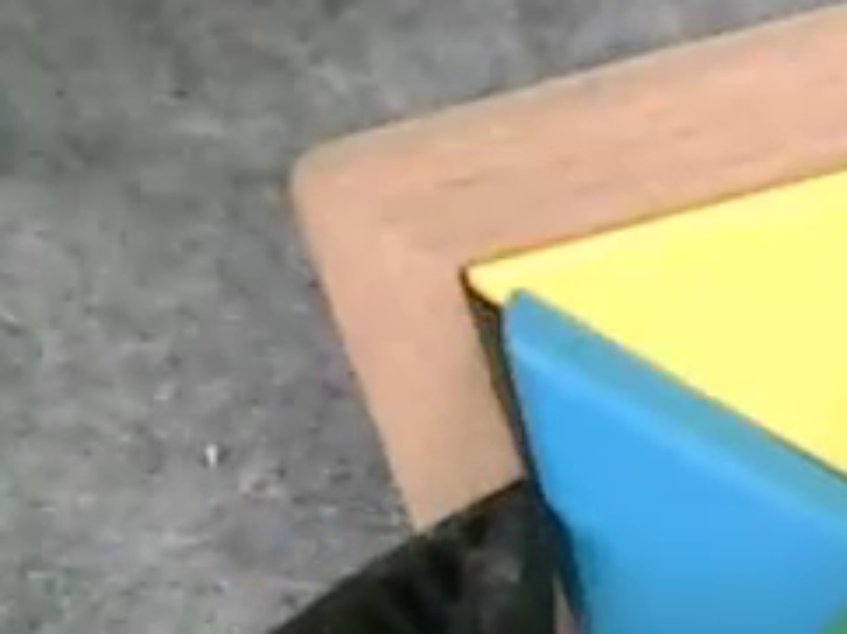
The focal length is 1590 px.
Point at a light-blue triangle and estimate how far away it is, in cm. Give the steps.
Position in the image: (722, 548)
Edges: (576, 558), (845, 483)
Span in the image = sqrt((845 - 576)^2 + (558 - 483)^2) = 279 px
Real span: about 2.2 cm
Depth = focal length * real span / span in the image = 1590 * 2.2 / 279 = 12.5 cm
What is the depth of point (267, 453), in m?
0.14
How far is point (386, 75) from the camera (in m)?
0.12
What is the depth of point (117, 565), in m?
0.14
